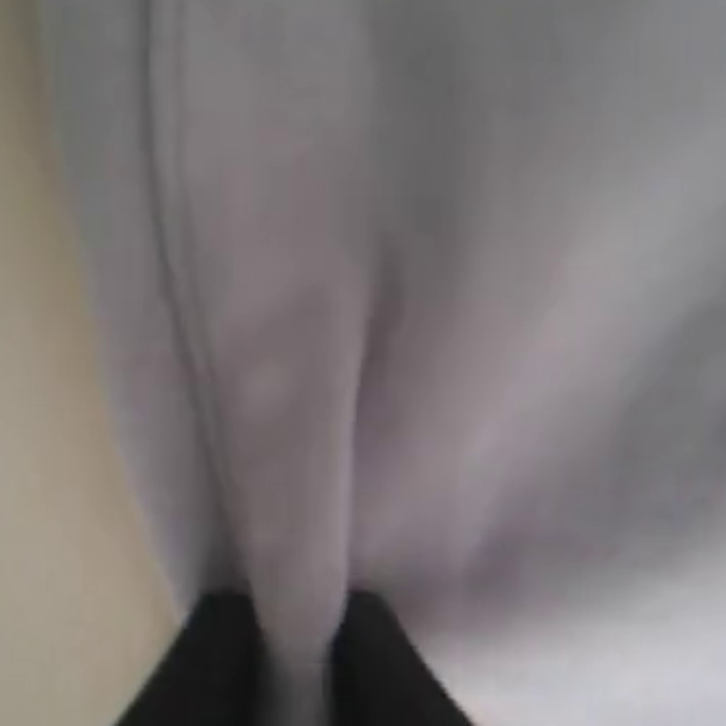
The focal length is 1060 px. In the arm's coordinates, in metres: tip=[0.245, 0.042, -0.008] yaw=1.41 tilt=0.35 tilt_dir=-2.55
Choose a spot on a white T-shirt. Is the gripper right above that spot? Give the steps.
White T-shirt: pixel (288, 465)
Where the gripper would land: (298, 679)
Gap right in the image ~ -0.001 m
Gap up in the image ~ 0.025 m
Image right, in the arm's axes = (cos(yaw), sin(yaw)) = (cos(1.41), sin(1.41)) = (0.160, 0.987)
Image up, in the arm's axes = (-sin(yaw), cos(yaw)) = (-0.987, 0.160)
Move = gap right * image right + gap up * image up = -0.001 * (0.160, 0.987) + 0.025 * (-0.987, 0.160) = (-0.025, 0.003) m
Target = tip + move = (0.245, 0.042) + (-0.025, 0.003) = (0.220, 0.045) m
Distance to move = sqrt((-0.025)**2 + 0.003**2) = 0.025 m
Lined up (within 0.02 m)? 0.025 >= 0.02, so no
